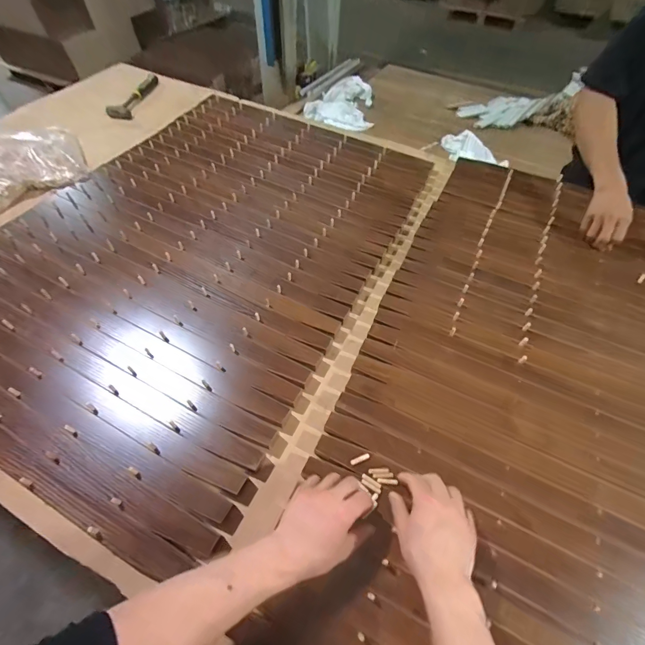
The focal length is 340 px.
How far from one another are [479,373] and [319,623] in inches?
17.28

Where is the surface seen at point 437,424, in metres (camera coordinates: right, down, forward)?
(0.191, 0.168, 0.563)

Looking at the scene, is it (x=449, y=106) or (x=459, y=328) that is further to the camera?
(x=449, y=106)

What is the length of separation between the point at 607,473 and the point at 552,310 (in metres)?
0.300

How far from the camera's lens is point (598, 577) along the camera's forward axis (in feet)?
1.430

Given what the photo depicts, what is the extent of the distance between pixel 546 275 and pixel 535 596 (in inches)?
22.47

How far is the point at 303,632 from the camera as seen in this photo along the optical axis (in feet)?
1.330

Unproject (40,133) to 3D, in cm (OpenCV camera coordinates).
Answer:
(-71.8, -48.2, 87.0)

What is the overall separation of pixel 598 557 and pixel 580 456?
13.4cm

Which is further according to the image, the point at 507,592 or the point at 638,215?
the point at 638,215

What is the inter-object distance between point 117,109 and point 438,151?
1.496 m

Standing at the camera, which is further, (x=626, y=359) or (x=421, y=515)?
(x=626, y=359)

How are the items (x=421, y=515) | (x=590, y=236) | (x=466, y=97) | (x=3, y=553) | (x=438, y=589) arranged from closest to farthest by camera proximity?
(x=438, y=589), (x=421, y=515), (x=590, y=236), (x=3, y=553), (x=466, y=97)

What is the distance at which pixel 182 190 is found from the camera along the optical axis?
873 mm

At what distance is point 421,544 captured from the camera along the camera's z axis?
38.7 cm

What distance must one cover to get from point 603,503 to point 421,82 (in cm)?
243.8

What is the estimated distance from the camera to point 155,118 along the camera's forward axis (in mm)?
1177

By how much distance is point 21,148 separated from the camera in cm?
84.3

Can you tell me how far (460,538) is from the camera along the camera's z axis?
387 millimetres

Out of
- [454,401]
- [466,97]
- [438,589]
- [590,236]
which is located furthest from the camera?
[466,97]

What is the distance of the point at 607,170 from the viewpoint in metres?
0.740

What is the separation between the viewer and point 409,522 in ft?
1.376

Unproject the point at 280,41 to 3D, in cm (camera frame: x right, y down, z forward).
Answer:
(-23.4, -156.9, 190.7)
